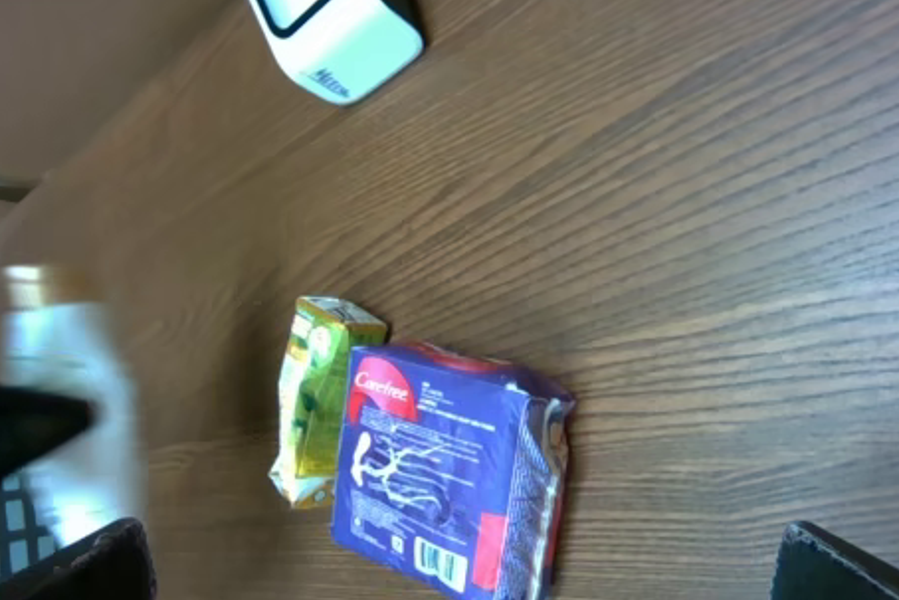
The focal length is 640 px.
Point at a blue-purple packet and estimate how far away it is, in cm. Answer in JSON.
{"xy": [454, 440], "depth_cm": 31.9}
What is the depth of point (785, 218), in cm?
28.8
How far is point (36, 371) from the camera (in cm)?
35.2
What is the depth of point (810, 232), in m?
0.281
